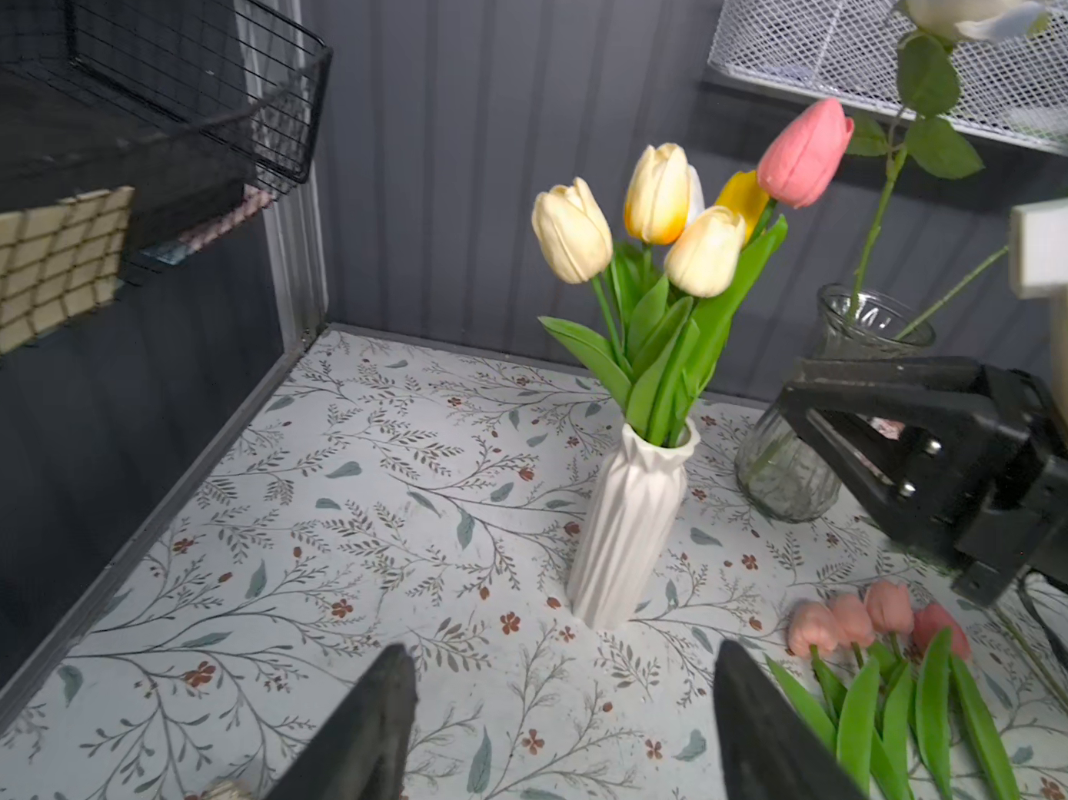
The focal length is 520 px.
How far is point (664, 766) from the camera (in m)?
0.346
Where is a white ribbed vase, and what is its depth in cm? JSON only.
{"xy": [643, 472], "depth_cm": 32.7}
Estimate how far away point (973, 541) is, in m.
0.198
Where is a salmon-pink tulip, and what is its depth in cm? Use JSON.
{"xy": [802, 157], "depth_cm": 23.7}
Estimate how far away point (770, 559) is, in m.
0.496
